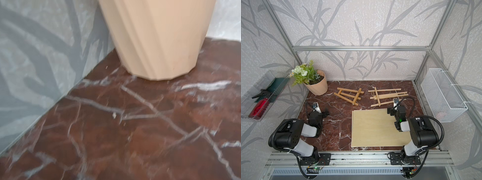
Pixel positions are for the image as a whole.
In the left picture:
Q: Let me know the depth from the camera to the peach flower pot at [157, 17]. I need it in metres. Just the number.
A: 0.205
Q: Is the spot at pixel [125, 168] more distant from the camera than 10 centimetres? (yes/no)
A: Yes
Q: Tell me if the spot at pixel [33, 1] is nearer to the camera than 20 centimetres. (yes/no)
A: No
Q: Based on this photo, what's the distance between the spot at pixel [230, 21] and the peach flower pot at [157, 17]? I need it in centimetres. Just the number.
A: 28.8
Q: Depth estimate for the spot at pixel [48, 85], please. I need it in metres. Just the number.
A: 0.354
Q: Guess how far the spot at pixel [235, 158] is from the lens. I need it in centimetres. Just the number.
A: 15.7
